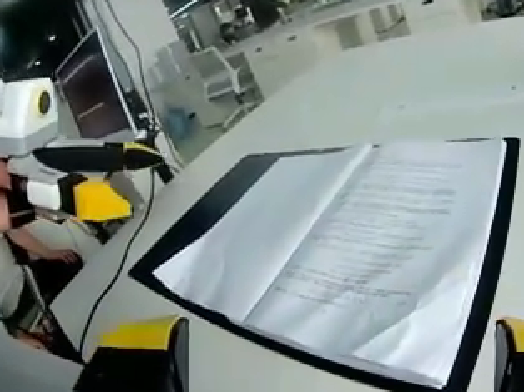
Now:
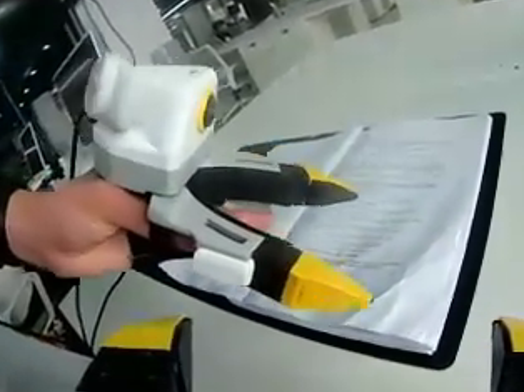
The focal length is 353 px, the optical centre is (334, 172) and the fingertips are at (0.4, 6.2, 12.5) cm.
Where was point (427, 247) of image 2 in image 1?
[439, 277]
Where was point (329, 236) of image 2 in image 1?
[337, 258]
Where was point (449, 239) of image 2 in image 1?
[462, 269]
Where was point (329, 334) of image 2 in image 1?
[335, 363]
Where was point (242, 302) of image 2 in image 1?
[243, 322]
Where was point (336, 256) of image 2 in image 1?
[344, 280]
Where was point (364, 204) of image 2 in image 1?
[373, 227]
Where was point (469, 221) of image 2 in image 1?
[483, 250]
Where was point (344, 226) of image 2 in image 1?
[352, 249]
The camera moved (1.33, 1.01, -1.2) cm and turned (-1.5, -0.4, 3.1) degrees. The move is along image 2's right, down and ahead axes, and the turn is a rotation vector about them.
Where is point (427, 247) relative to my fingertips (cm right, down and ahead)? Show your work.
Same point in image 1: (439, 277)
Lens distortion: too large to triangulate
Depth: about 27.0 cm
Right of the camera: about 7.5 cm
Down from the camera: about 6.0 cm
From the fingertips = (right, down, depth) - fingertips = (7.5, 6.0, 27.0) - (0.4, 6.2, 12.5) = (7.1, -0.2, 14.5) cm
Is that point where the fingertips would close? no
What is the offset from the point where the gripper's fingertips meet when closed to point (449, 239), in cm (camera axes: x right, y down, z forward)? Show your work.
Same point in image 1: (462, 269)
Lens distortion: too large to triangulate
Depth: about 26.8 cm
Right of the camera: about 9.2 cm
Down from the camera: about 5.3 cm
From the fingertips = (right, down, depth) - fingertips = (9.2, 5.3, 26.8) - (0.4, 6.2, 12.5) = (8.8, -0.9, 14.3) cm
Is that point where the fingertips would close? no
